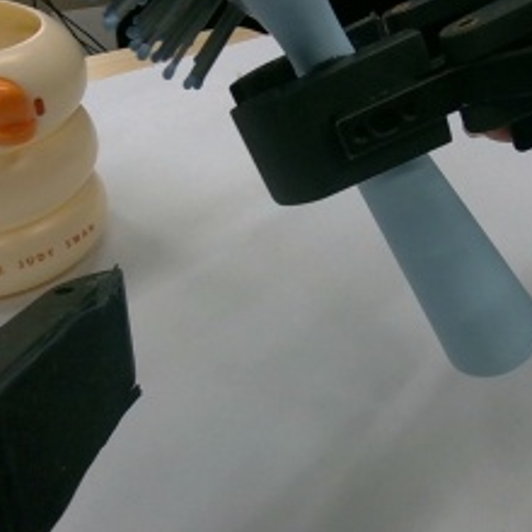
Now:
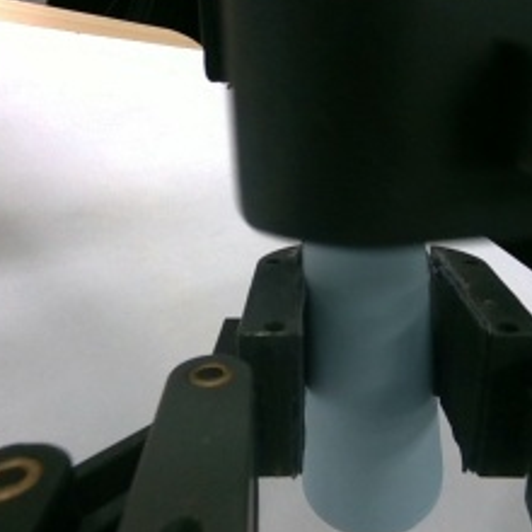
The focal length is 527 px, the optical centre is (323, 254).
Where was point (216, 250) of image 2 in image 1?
[314, 213]
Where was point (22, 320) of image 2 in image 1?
[188, 307]
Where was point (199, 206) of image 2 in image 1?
hidden
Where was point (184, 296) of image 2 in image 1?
[299, 258]
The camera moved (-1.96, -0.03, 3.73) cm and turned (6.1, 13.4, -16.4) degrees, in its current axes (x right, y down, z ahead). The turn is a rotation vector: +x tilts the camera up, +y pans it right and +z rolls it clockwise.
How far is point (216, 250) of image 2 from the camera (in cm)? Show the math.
In image 1: (314, 213)
Lens distortion: small
With the camera's turn undone = (314, 213) rotated by (-6.1, -13.4, 16.4) degrees = (194, 249)
Parallax in x = 194 - 216 = -22 px
Pixels from centre = 194 - 323 = -129 px
Depth = (focal length * move right - pixels from centre * move ahead) / parallax = (527 * (-1.96) - (-129) * 3.73) / (-22) = (-1032.92 - (-481.17)) / (-22) = -551.75 / (-22) = 25.1 cm
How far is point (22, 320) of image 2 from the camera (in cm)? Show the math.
In image 1: (188, 307)
Lens distortion: small
With the camera's turn undone = (188, 307) rotated by (-6.1, -13.4, 16.4) degrees = (25, 308)
Parallax in y = 308 - 320 = -12 px
Pixels from centre = 308 - 254 = 54 px
Depth = (focal length * move down - pixels from centre * move ahead) / parallax = (527 * (-0.03) - 54 * 3.73) / (-12) = (-15.81 - 201.42) / (-12) = -217.23 / (-12) = 18.1 cm
